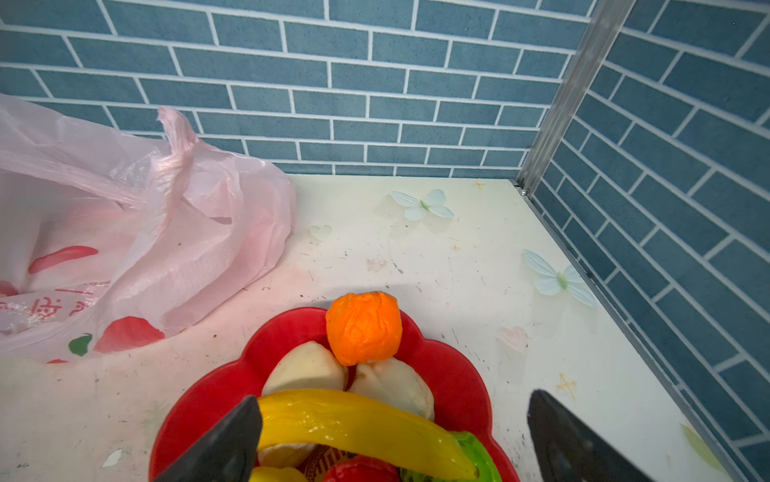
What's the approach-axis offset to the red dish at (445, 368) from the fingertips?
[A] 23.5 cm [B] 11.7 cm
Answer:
[B] 11.7 cm
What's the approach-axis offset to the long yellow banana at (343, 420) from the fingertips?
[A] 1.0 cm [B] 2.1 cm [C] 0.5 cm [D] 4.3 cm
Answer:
[D] 4.3 cm
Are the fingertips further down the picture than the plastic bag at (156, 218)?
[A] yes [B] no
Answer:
[A] yes
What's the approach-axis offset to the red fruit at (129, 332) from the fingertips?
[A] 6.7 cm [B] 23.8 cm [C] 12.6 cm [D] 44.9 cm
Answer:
[C] 12.6 cm
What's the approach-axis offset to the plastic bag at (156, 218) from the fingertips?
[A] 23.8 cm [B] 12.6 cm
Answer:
[B] 12.6 cm
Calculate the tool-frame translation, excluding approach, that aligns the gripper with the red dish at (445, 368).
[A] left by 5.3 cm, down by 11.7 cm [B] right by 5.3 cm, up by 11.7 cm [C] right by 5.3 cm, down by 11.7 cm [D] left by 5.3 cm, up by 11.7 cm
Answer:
[C] right by 5.3 cm, down by 11.7 cm
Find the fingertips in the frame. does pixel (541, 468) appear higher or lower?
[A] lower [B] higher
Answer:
[A] lower
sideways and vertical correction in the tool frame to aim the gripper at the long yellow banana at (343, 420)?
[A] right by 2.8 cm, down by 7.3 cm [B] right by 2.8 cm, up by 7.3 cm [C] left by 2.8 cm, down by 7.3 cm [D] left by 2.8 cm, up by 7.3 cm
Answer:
[C] left by 2.8 cm, down by 7.3 cm
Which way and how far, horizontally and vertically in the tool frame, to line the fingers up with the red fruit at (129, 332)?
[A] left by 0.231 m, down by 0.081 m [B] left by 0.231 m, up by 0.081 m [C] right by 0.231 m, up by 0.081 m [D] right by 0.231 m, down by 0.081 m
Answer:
[A] left by 0.231 m, down by 0.081 m
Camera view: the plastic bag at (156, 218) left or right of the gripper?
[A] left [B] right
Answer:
[A] left
